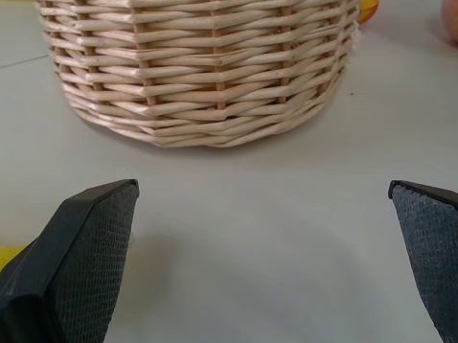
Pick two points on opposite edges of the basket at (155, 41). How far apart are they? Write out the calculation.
True size: about 16.5 cm
Edge pixels: (48, 41), (353, 41)
Size in the image = 353 - 48 = 305 px
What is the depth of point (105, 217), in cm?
8.1
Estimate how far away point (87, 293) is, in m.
0.070
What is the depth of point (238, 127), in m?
0.188
